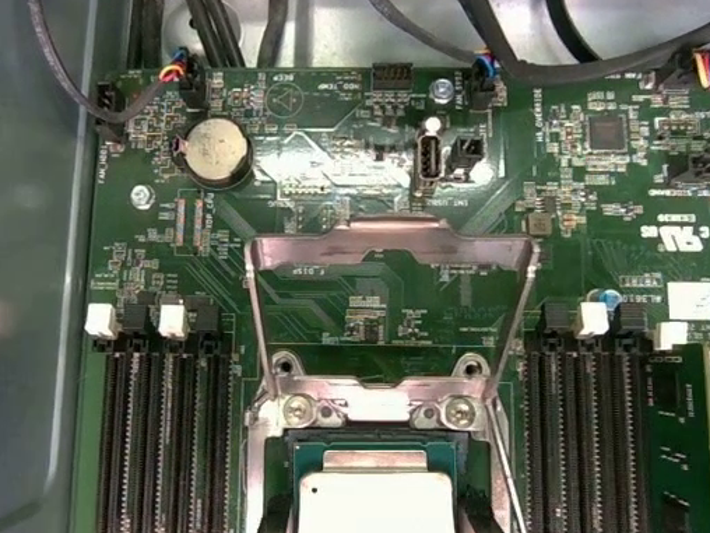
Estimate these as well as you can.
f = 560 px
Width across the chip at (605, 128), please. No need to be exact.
1 cm
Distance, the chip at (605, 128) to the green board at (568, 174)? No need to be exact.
2 cm
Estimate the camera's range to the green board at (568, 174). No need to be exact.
17 cm
